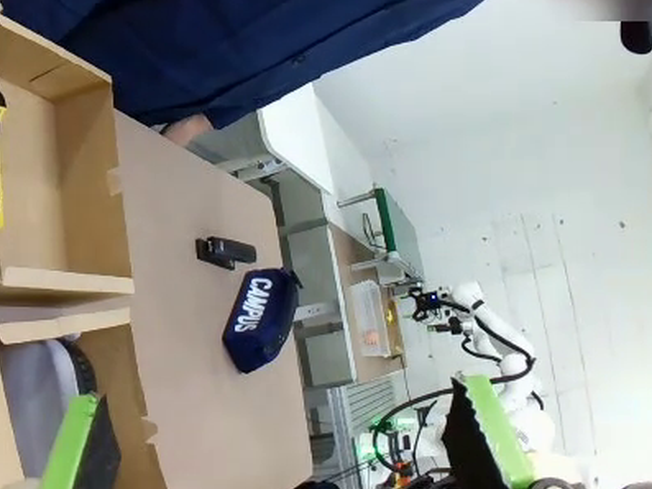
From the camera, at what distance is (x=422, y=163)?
371.0 centimetres

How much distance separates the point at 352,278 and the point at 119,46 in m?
1.439

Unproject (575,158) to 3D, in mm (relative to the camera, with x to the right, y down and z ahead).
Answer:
(1559, -528, 3464)

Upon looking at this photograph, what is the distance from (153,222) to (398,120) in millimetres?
3033

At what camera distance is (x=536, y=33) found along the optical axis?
2954 mm

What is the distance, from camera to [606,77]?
3.317 meters

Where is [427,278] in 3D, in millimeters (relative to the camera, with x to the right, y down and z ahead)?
(623, 203, 3593)

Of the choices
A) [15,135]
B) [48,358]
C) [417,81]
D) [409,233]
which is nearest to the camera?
[48,358]

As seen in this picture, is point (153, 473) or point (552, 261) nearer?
point (153, 473)

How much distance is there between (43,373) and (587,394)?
11.259ft

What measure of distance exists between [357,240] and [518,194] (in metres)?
1.694

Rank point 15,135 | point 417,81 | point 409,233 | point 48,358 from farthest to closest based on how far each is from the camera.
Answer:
point 417,81 → point 409,233 → point 15,135 → point 48,358

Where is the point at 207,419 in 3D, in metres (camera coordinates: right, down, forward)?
(-0.165, 0.250, 0.813)

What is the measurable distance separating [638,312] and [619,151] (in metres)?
0.986

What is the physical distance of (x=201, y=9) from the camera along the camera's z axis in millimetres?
692

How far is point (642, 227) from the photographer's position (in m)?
3.296

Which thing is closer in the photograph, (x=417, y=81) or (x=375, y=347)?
(x=375, y=347)

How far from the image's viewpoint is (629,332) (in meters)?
3.236

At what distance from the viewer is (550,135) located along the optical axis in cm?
352.8

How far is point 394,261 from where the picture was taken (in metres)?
2.179

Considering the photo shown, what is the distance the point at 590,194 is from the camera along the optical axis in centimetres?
341.0

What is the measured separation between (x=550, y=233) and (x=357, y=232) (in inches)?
67.44
